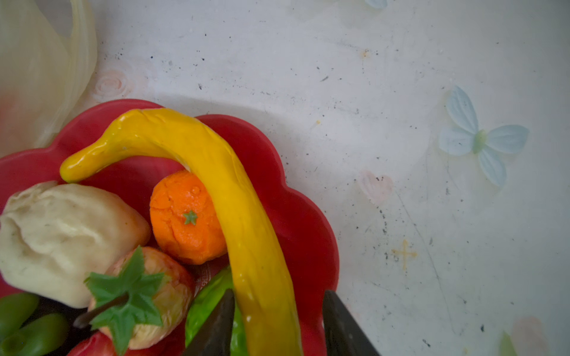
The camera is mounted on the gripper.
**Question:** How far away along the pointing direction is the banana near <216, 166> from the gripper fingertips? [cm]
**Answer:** 4.3 cm

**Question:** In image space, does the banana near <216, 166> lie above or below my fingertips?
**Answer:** above

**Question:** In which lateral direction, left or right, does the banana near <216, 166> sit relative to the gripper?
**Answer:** left

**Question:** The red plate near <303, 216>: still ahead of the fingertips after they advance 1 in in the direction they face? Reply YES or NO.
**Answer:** YES

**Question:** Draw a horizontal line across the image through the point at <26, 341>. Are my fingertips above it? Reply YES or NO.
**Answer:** YES

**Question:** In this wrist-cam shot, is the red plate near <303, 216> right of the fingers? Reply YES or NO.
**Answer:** YES

